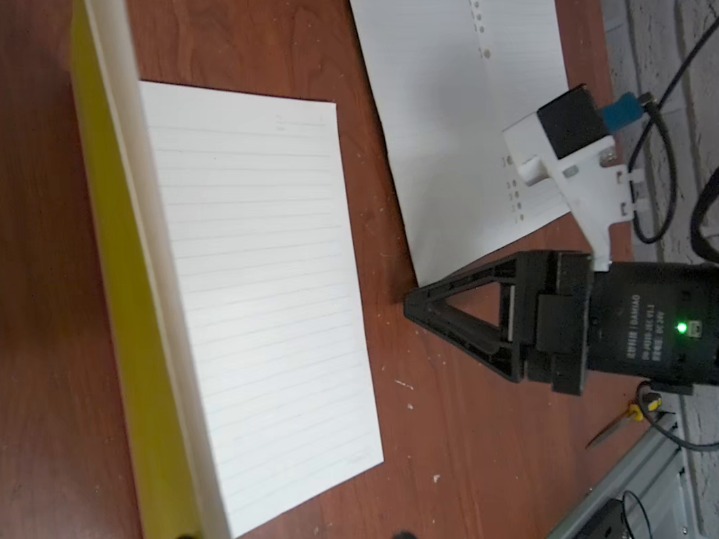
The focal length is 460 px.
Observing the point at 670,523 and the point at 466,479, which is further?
the point at 670,523

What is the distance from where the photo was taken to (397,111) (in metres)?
0.322

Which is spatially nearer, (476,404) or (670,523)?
(476,404)

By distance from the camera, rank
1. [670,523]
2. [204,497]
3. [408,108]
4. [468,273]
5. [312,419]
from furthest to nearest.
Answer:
[670,523] → [408,108] → [468,273] → [312,419] → [204,497]

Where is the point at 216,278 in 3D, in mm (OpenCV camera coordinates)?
(-72, 5, 222)

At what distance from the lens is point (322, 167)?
274 millimetres

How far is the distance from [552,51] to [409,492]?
0.417 m

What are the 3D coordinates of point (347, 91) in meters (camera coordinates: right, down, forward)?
(-0.010, -0.104, 0.292)

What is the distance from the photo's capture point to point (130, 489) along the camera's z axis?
18.7 cm

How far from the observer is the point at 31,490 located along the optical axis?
162 millimetres

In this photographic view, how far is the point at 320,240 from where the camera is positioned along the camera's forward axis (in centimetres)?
26.8

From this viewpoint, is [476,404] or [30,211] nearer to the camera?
[30,211]

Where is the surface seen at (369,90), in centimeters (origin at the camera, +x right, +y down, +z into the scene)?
(0.4, -10.9, 30.6)

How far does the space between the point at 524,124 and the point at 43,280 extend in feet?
0.832

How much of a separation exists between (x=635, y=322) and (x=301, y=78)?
0.711 ft

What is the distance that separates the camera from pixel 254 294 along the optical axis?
23.6 centimetres

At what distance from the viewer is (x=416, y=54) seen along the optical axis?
0.341 meters

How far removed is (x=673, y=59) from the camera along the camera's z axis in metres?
0.597

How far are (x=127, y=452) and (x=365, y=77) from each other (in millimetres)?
249

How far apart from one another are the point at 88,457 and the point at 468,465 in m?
0.267

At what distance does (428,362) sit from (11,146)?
0.876 ft

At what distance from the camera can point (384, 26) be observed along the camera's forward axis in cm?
32.1

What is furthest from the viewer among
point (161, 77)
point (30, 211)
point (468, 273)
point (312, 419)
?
point (468, 273)
